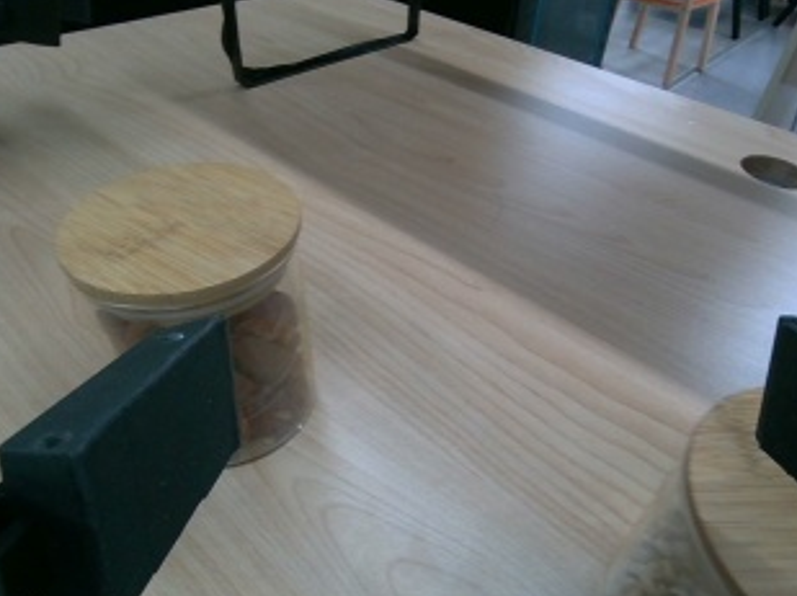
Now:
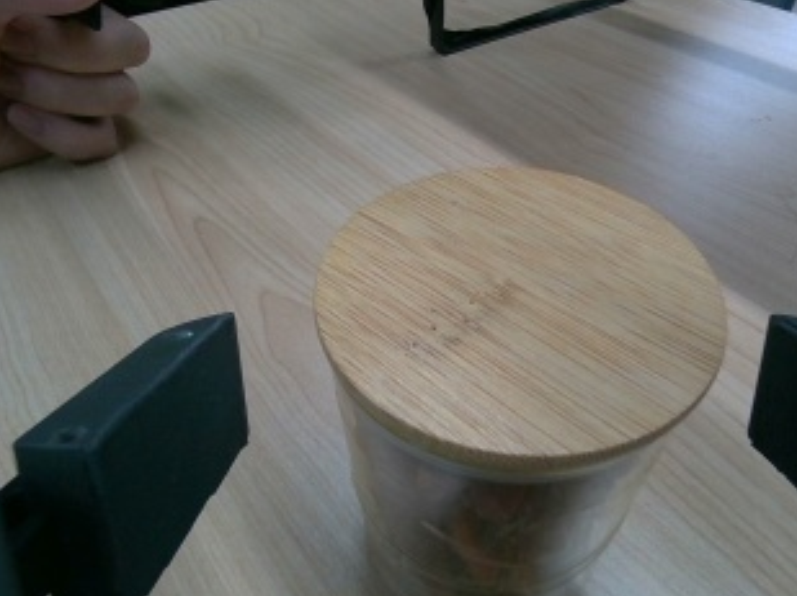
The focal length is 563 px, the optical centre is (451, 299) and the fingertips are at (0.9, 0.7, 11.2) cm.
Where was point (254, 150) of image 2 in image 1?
[67, 172]
